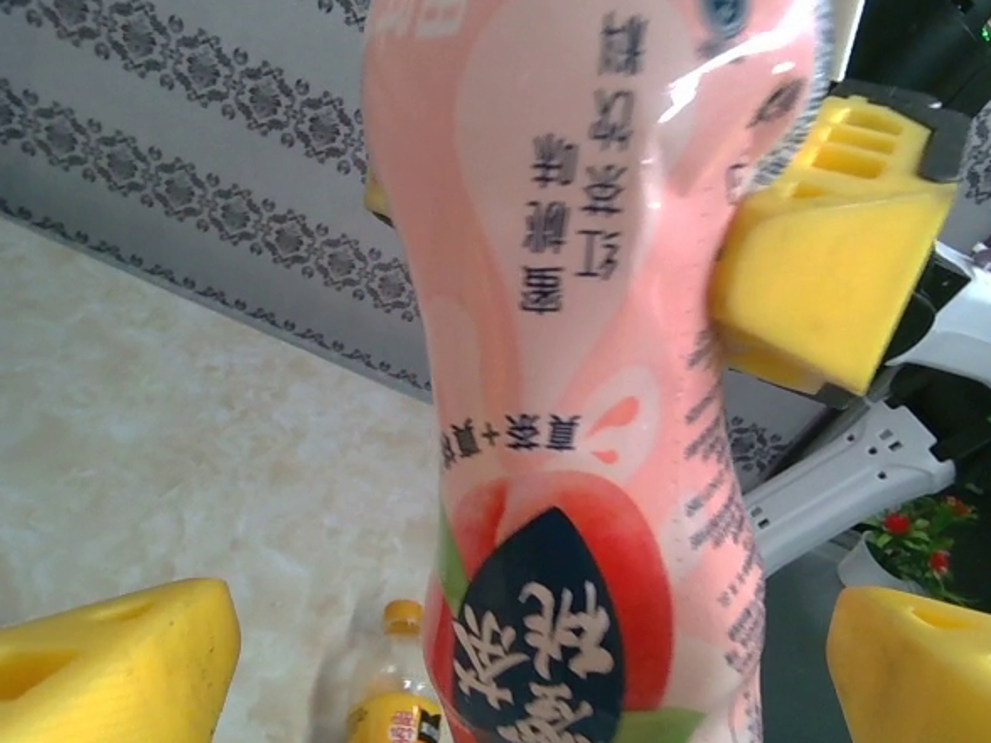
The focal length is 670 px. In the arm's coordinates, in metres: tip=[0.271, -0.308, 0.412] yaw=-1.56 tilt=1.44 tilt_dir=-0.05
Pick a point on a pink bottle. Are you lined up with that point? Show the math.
Pink bottle: pixel (573, 386)
Going straight down, the gripper lands at: (533, 616)
Gap right in the image ≈ -0.011 m (measured parallel to the ground, though from here the point appears right of the landing spot)
Gap up in the image ≈ 0.008 m
Image right, in the arm's axes = (cos(yaw), sin(yaw)) = (cos(-1.56), sin(-1.56)) = (0.011, -1.000)
Image up, in the arm's axes = (-sin(yaw), cos(yaw)) = (1.000, 0.011)
Move = gap right * image right + gap up * image up = -0.011 * (0.011, -1.000) + 0.008 * (1.000, 0.011) = (0.008, 0.011) m
Goal = tip + move = (0.271, -0.308) + (0.008, 0.011) = (0.279, -0.297) m
Distance to move = sqrt(0.008^2 + 0.011^2) = 0.014 m
Lined up (within 0.02 m)? 0.014 < 0.02, so yes
